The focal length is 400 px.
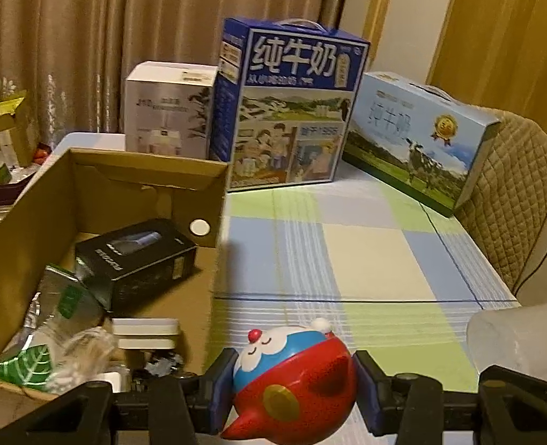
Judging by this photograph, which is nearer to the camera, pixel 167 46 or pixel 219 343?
pixel 219 343

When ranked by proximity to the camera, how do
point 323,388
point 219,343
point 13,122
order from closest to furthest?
point 323,388
point 219,343
point 13,122

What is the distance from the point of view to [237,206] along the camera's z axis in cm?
64.6

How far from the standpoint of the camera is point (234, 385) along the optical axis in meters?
0.121

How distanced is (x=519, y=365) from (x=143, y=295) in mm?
374

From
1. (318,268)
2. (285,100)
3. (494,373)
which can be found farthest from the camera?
(285,100)

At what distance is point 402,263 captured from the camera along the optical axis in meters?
0.589

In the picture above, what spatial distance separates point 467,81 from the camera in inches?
32.17

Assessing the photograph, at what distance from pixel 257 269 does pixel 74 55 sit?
1.436 meters

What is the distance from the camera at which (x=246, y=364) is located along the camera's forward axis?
0.404 ft

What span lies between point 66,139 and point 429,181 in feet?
2.452

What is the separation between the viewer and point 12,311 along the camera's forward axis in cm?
34.0

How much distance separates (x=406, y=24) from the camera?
912 millimetres

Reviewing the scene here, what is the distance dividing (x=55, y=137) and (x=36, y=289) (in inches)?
58.12

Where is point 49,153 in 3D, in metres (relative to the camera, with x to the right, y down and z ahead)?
(-0.763, -0.250, 1.203)

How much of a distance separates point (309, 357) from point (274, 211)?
53.2 centimetres

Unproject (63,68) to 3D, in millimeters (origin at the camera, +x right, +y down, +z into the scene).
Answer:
(-889, -664, 1440)

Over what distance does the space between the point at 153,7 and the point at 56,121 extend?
0.650 m

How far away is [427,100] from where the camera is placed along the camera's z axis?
69.1cm

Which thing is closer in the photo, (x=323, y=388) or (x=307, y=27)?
(x=323, y=388)

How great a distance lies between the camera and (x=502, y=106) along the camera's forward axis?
0.855 m

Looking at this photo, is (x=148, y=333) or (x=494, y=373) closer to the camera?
(x=494, y=373)

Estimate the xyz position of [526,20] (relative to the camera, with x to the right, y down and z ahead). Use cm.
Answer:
(58.8, -50.3, 72.9)
